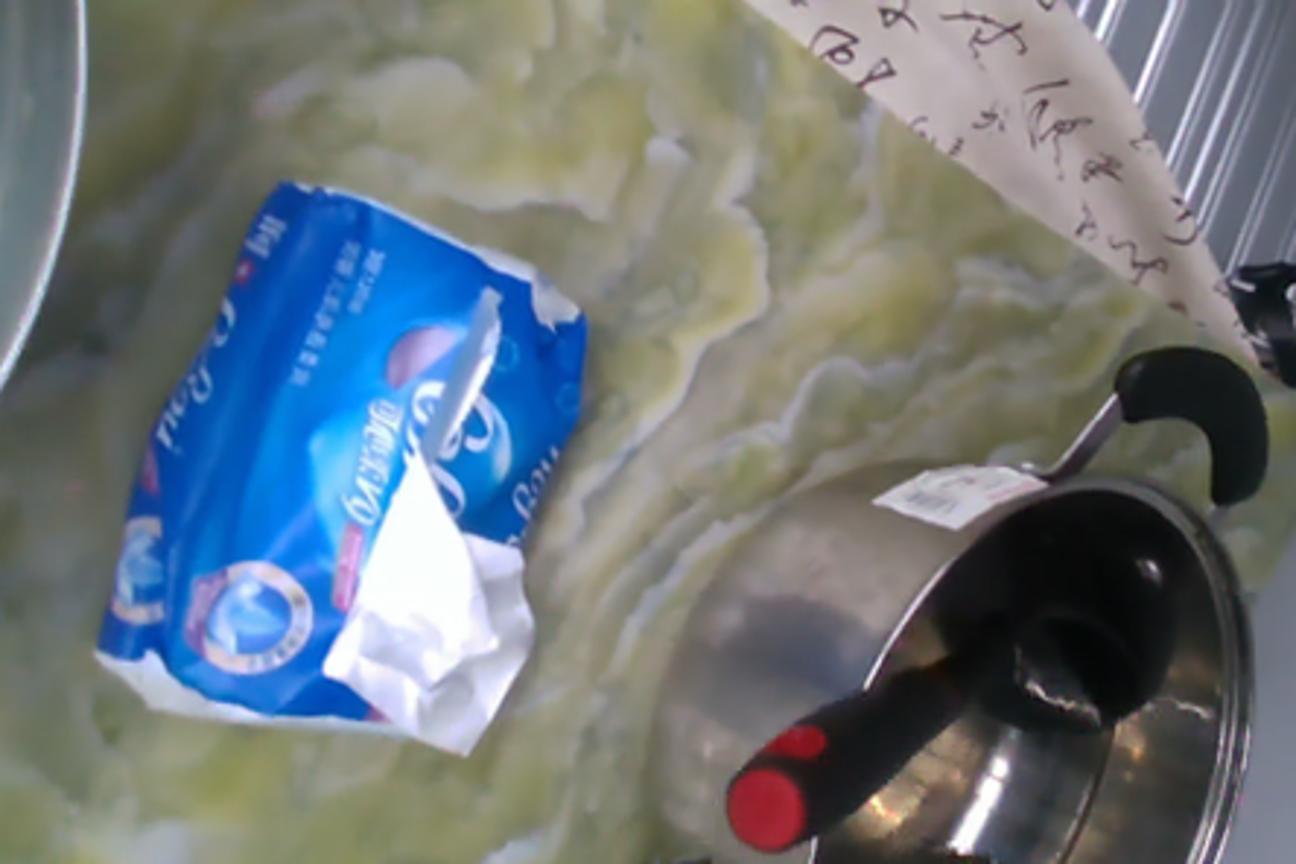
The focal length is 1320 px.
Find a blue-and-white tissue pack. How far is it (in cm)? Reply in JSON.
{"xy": [319, 608], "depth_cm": 36.6}
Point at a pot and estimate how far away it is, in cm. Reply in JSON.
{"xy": [915, 553], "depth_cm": 42.1}
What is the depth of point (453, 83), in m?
0.404
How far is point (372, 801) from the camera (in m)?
0.431
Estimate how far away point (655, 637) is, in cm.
49.5
